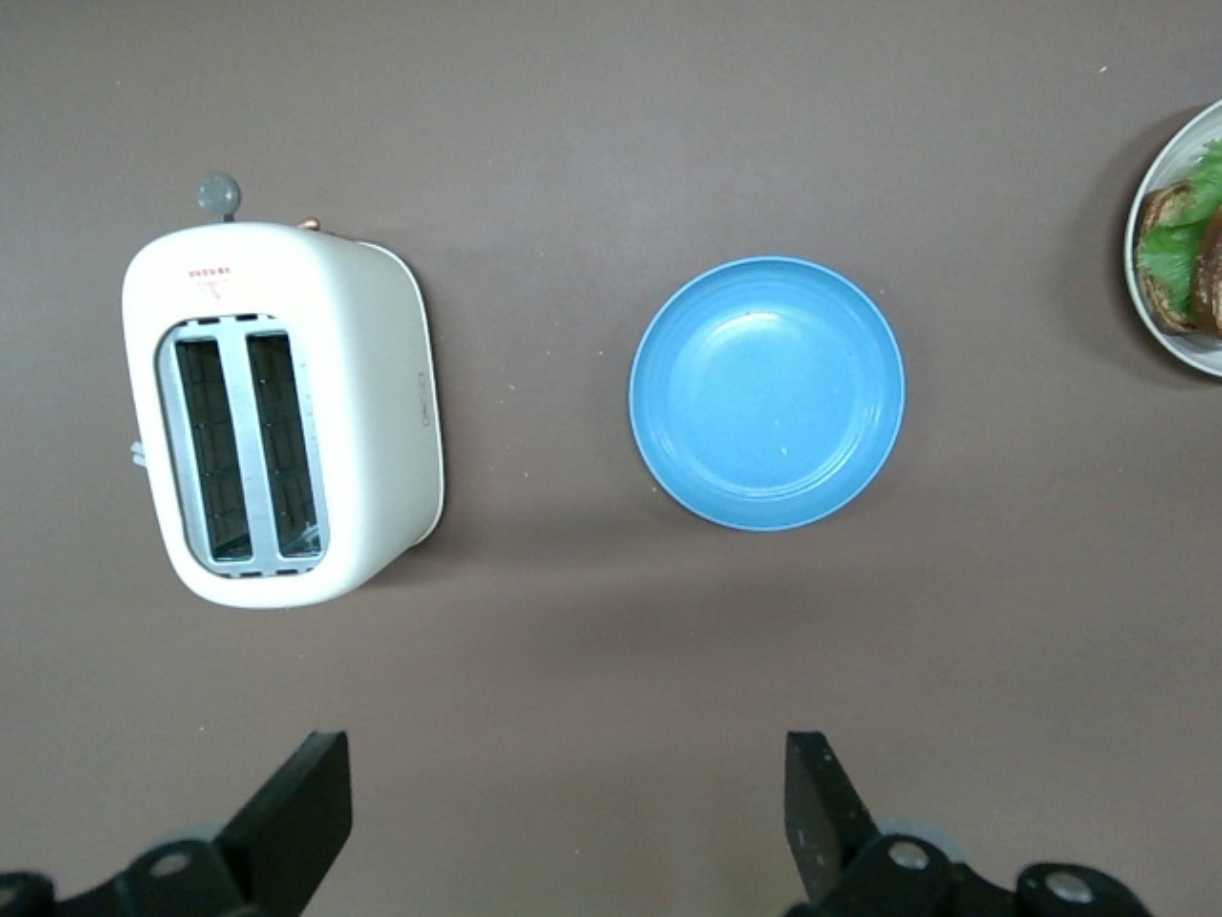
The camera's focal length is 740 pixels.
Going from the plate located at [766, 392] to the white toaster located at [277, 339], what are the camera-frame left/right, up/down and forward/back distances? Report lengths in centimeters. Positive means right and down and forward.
(-30.6, -1.9, -12.6)
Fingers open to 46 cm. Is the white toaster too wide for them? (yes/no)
no
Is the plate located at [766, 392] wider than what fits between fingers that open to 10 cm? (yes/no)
yes
